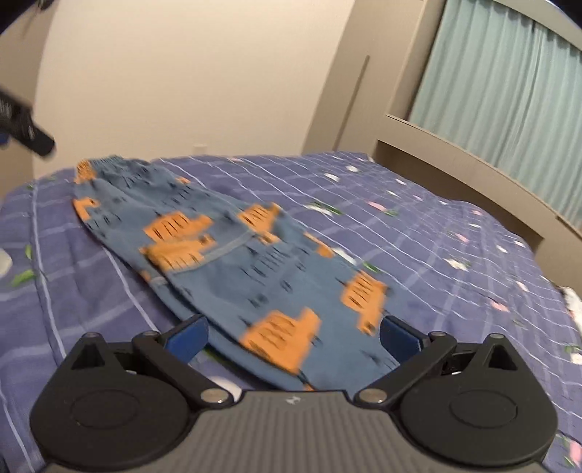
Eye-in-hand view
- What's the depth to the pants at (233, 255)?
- 253 mm or so.
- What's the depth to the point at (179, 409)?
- 48 mm or so.
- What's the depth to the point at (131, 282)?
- 189 mm or so.
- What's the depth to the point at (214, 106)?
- 1238 mm or so.
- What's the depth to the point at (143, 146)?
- 1054 mm or so.
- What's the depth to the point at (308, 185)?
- 574 mm or so.
